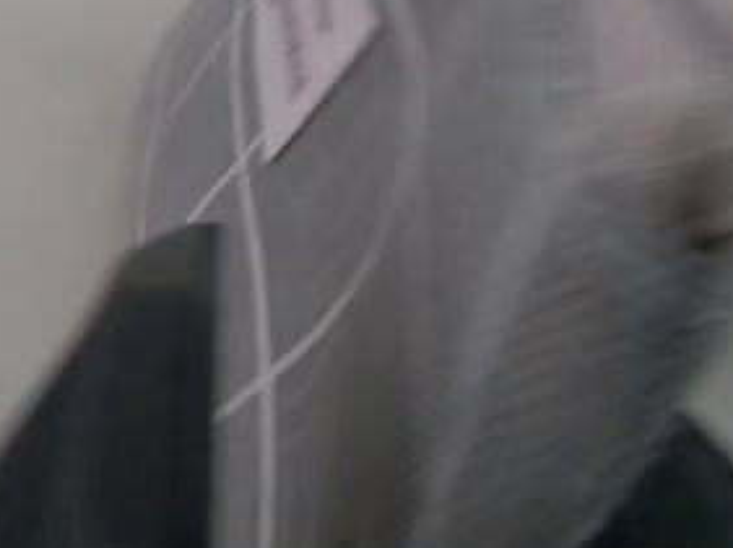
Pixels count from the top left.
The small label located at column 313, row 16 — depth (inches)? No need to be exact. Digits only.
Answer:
5
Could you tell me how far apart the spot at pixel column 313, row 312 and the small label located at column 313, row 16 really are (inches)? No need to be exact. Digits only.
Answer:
2
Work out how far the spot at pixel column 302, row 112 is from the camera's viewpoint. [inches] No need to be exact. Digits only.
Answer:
5
